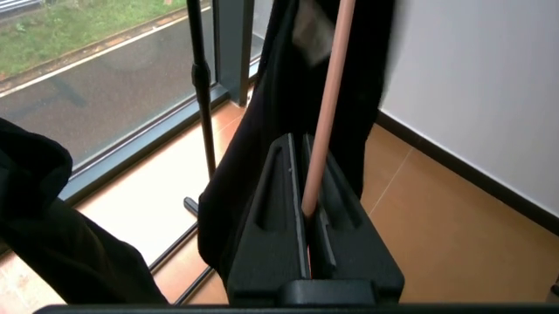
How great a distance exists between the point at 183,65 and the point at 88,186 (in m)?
0.660

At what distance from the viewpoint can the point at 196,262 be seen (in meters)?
1.080

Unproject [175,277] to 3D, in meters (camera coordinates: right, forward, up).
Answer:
(-0.377, 1.038, -0.444)

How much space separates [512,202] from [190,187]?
1.540m

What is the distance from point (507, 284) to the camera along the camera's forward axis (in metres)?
1.184

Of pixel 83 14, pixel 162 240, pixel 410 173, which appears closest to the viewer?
pixel 83 14

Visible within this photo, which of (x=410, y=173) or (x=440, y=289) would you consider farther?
(x=410, y=173)

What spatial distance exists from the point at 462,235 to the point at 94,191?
1628 mm

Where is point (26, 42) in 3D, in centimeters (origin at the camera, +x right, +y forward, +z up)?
(-69.6, 77.6, 31.8)

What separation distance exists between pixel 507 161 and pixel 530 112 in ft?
0.871

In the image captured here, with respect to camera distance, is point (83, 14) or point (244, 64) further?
point (244, 64)

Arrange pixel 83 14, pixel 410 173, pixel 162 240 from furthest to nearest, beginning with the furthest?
pixel 410 173, pixel 162 240, pixel 83 14

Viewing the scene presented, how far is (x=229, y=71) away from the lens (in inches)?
56.63

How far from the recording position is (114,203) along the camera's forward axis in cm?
116.0

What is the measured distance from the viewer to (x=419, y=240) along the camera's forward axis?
1243mm

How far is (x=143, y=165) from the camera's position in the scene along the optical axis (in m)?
1.283

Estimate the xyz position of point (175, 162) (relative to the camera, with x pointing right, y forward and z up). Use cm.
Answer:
(-47.4, 131.3, -2.5)

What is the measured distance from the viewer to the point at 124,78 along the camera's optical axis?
109.3cm

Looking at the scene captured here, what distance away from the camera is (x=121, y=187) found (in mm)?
1206

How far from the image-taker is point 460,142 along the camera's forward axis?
1395mm

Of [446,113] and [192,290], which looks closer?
[192,290]

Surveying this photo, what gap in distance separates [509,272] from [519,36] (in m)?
0.968

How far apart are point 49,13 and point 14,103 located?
292mm
